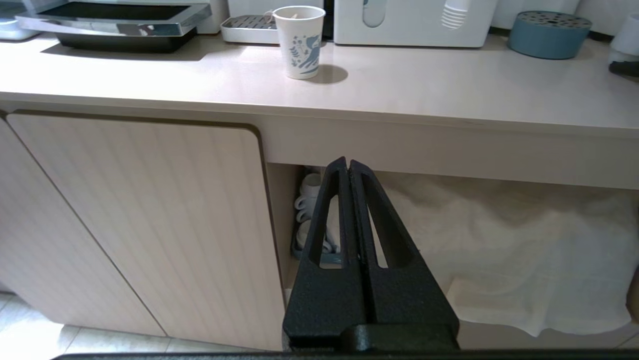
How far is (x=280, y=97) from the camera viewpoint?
472mm

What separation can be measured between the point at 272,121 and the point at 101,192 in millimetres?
381

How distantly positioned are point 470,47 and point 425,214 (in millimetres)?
353

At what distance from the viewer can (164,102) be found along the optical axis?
1.532 ft

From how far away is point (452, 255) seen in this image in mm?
753

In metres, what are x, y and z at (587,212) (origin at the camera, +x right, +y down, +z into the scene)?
(0.570, 0.070, 0.690)

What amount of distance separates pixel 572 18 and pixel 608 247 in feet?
1.58

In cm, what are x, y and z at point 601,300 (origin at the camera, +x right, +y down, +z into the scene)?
(63.2, 26.9, 72.5)

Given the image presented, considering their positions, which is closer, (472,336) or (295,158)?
(295,158)

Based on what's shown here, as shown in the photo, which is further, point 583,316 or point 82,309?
point 82,309

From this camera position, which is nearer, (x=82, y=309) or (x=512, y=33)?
(x=512, y=33)

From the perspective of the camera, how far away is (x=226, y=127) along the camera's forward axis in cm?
47.6

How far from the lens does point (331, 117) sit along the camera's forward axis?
17.80 inches

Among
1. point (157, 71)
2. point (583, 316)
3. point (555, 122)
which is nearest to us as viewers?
point (555, 122)

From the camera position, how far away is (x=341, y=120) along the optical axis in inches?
17.88

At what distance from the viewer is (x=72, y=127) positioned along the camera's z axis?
1.686 ft

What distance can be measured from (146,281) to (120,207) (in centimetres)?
28.3

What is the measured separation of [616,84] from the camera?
1.661 feet

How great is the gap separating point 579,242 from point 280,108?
0.69 meters

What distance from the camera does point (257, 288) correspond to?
2.515 ft

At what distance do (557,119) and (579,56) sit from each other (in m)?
0.27

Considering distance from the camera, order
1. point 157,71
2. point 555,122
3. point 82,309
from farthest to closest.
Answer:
point 82,309
point 157,71
point 555,122

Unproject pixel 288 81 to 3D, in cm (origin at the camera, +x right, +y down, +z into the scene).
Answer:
(-4.8, -15.2, 51.0)
